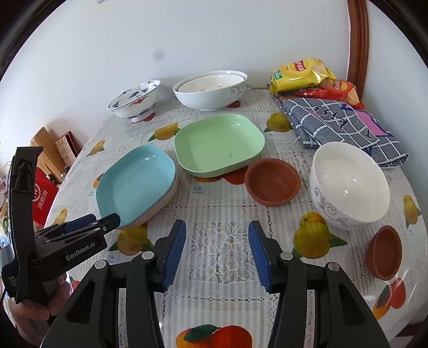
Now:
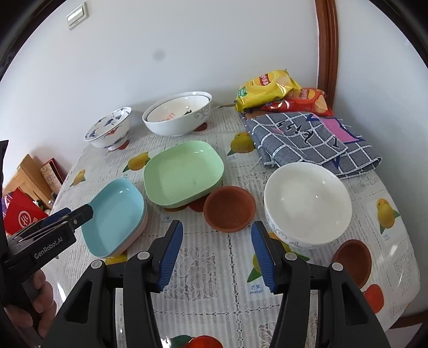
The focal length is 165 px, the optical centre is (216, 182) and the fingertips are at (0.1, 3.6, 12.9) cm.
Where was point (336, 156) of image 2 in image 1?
[369, 146]
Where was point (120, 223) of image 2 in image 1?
[142, 192]
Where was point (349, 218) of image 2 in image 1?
[388, 203]
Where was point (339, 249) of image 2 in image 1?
[377, 233]
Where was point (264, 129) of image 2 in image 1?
[303, 110]
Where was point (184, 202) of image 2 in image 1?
[219, 172]
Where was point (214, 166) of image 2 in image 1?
[253, 140]
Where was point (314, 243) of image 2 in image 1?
[362, 221]
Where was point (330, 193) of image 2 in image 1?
[371, 177]
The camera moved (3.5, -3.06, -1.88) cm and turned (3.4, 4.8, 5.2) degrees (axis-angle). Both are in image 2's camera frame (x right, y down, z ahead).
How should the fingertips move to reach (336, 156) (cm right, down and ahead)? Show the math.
Same point in image 1: (369, 146)
Lens distortion: too large to triangulate
Estimated depth: about 24.3 cm
Right of the camera: about 22.0 cm
Down from the camera: about -4.7 cm
From the fingertips = (right, down, depth) - fingertips = (22.0, -4.7, 24.3) - (0.1, 3.6, 12.9) = (21.9, -8.3, 11.4) cm
Between the fingers? no
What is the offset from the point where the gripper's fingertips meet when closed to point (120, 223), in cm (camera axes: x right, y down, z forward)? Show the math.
Same point in image 1: (142, 192)
Lens distortion: too large to triangulate
Estimated depth: about 24.1 cm
Right of the camera: about -16.5 cm
Down from the camera: about 7.1 cm
From the fingertips = (right, down, depth) - fingertips = (-16.5, 7.1, 24.1) - (0.1, 3.6, 12.9) = (-16.6, 3.5, 11.2) cm
Between the fingers? no
